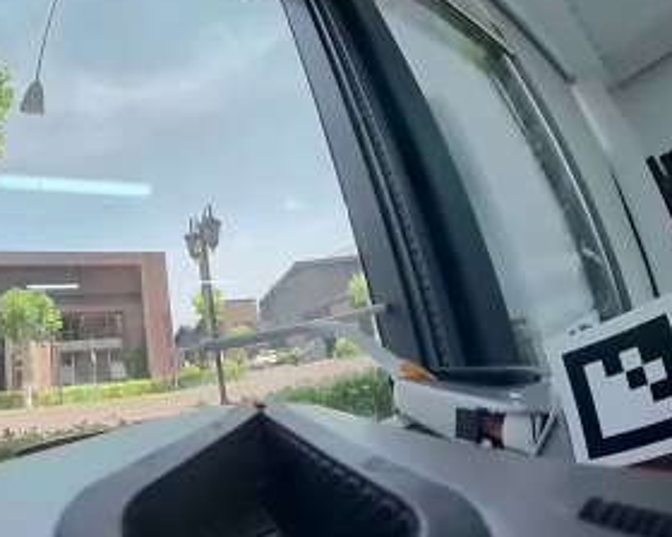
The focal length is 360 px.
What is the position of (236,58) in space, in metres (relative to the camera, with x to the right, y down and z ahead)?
(-0.134, -0.304, 0.454)

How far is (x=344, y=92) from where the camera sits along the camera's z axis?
49.5 centimetres

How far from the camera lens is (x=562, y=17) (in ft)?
6.023

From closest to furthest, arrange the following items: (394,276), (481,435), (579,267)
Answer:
(481,435), (394,276), (579,267)

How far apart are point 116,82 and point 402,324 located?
441mm

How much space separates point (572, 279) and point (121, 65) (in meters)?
1.770

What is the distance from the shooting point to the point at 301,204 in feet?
1.476

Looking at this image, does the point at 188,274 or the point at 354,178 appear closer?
the point at 188,274

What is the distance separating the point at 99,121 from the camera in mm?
301

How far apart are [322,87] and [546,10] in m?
2.096

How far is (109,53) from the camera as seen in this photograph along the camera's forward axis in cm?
32.3

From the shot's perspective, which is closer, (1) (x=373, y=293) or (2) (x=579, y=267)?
(1) (x=373, y=293)

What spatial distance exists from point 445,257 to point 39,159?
0.454m

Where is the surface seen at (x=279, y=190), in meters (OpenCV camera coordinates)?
(-0.068, -0.096, 0.434)

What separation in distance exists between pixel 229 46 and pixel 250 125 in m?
0.145

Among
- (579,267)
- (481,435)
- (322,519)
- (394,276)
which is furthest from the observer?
(579,267)

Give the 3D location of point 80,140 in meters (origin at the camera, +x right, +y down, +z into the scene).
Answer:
(-0.248, -0.125, 0.284)

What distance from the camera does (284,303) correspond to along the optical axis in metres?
0.392

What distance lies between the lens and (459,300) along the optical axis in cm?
43.1

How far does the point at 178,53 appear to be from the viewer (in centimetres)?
38.9

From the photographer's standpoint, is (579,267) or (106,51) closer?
(106,51)

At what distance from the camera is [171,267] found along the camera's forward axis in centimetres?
32.0

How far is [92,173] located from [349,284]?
0.322 metres
